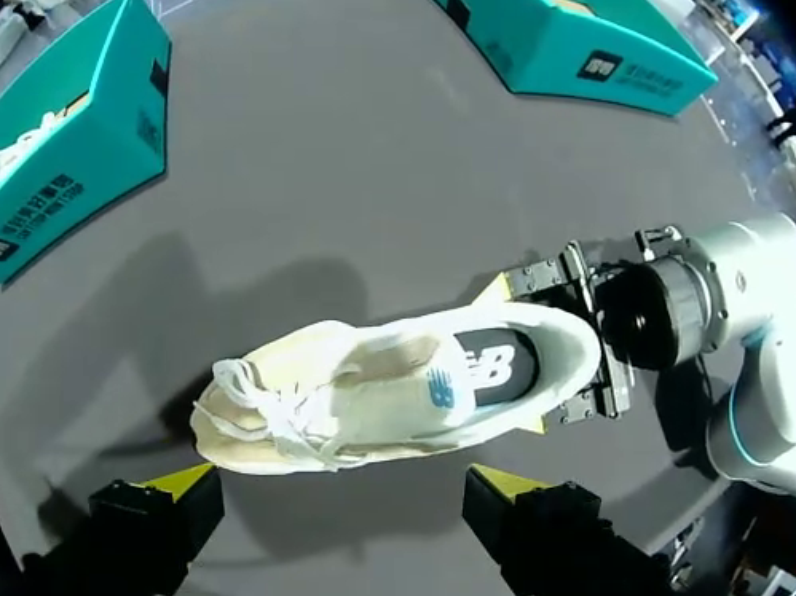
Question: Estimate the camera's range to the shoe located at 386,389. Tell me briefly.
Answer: Its depth is about 18.5 cm.

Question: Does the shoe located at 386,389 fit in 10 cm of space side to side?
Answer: yes

